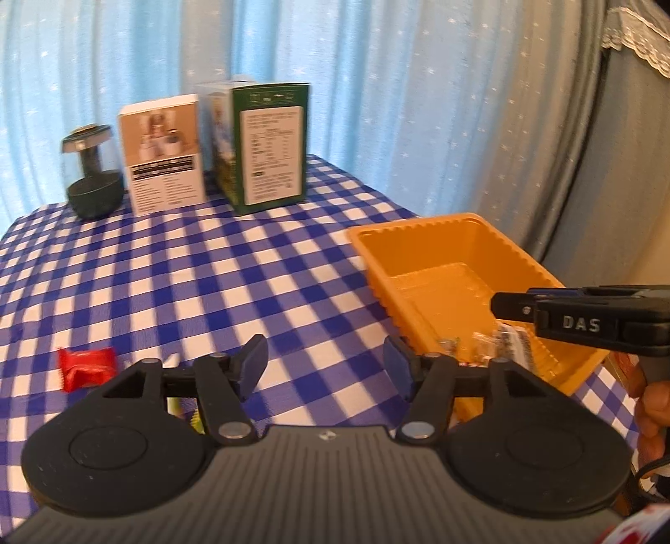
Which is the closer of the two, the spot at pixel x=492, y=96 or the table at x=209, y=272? the table at x=209, y=272
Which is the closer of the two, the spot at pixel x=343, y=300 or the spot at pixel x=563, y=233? the spot at pixel x=343, y=300
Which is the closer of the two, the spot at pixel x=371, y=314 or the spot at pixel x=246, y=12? the spot at pixel x=371, y=314
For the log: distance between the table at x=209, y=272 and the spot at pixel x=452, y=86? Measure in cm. 81.6 centimetres
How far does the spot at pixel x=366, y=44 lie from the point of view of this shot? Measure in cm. 68.1 centimetres
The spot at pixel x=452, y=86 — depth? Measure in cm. 74.2 centimetres
